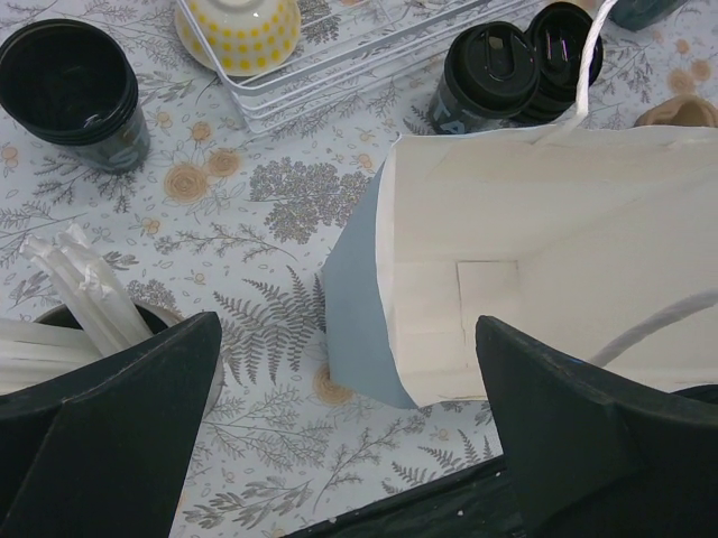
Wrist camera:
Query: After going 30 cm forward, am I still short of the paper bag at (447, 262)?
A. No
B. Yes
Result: A
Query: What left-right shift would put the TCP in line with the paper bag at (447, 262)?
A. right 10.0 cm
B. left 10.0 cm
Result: A
